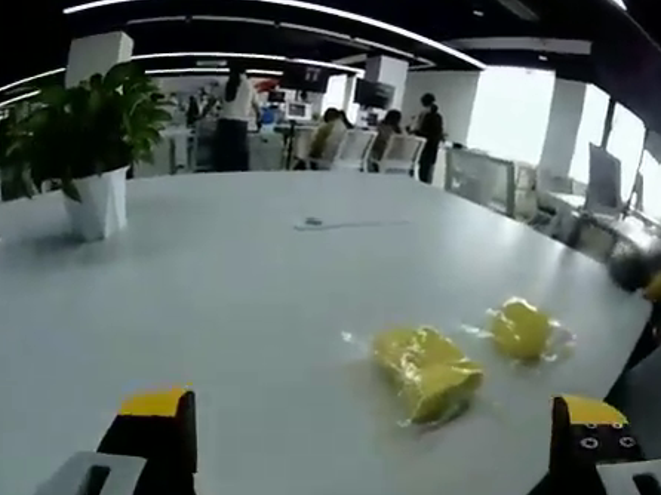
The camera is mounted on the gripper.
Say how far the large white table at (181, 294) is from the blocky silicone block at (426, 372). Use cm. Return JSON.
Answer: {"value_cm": 29.6}
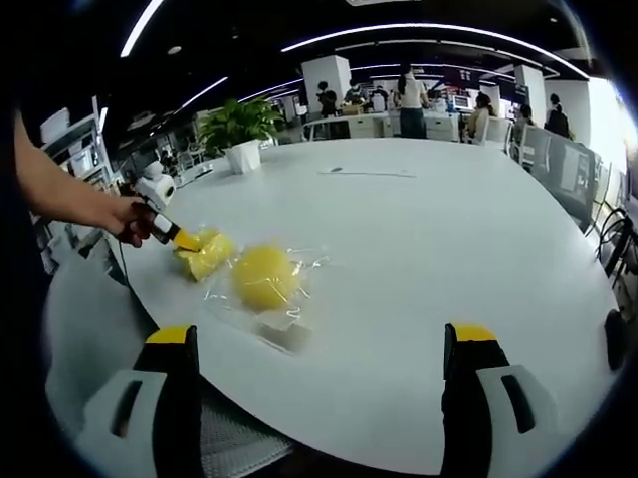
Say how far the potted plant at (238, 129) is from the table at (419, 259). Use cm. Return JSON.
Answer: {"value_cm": 79.8}
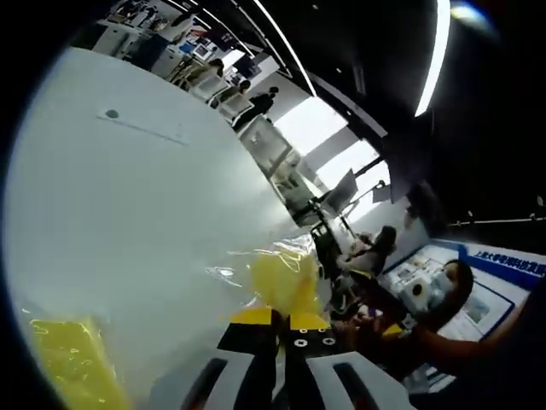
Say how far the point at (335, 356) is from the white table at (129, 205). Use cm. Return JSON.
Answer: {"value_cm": 27.5}
